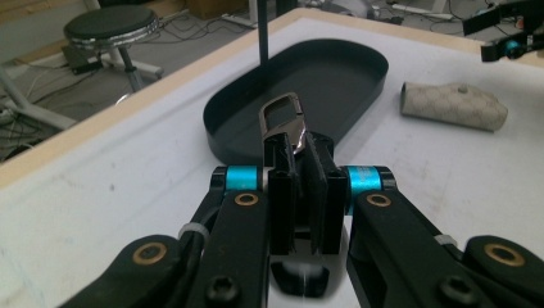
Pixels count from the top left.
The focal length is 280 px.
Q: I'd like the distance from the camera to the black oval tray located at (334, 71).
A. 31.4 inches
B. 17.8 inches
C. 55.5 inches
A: B. 17.8 inches
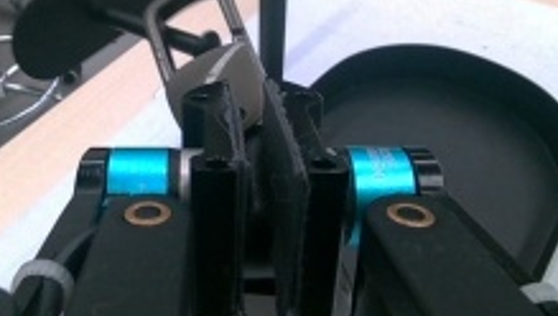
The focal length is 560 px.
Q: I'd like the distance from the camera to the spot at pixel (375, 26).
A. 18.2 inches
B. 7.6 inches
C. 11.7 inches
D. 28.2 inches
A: A. 18.2 inches
